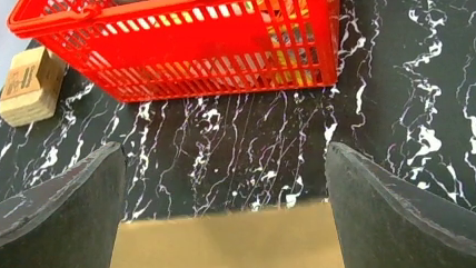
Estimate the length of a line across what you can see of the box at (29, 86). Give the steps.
Real span: about 11.2 cm
Opposite edges: (5, 80), (58, 94)
Span in the image = sqrt((58 - 5)^2 + (94 - 80)^2) = 55 px
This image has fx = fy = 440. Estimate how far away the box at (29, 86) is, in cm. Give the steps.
Distance from the camera = focal length * real span / span in the image = 440 * 11.2 / 55 = 89.6 cm
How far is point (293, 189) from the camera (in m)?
0.571
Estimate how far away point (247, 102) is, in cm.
67.9
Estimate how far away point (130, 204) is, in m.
0.648
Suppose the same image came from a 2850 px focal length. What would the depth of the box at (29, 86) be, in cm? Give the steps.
Distance from the camera = focal length * real span / span in the image = 2850 * 11.2 / 55 = 580.4 cm
